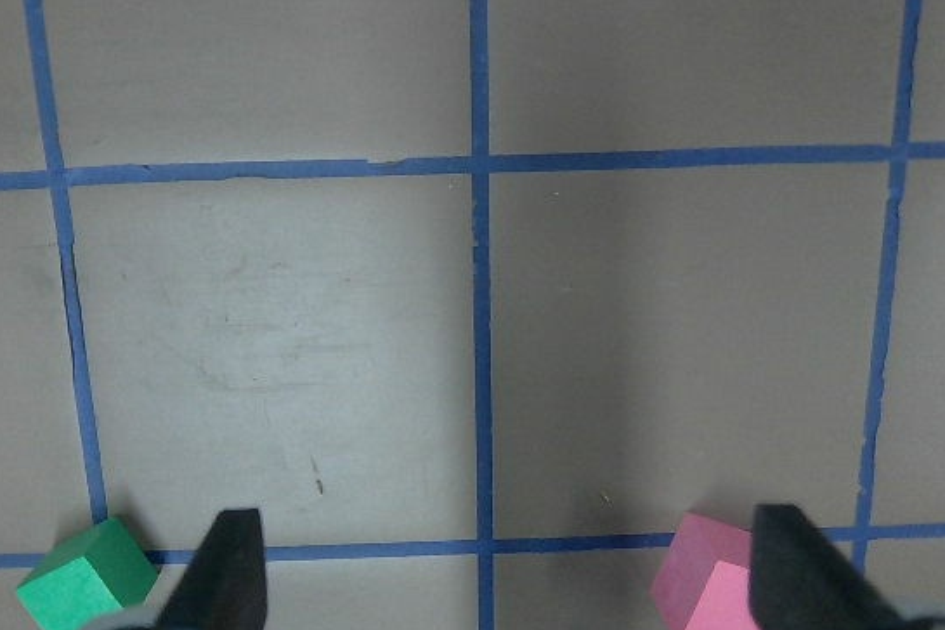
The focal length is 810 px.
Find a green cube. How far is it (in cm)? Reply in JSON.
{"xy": [85, 582], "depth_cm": 46.1}
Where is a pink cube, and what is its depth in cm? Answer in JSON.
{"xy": [716, 589], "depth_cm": 45.5}
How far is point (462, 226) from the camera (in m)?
0.464
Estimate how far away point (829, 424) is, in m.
0.495
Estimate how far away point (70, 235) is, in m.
0.462
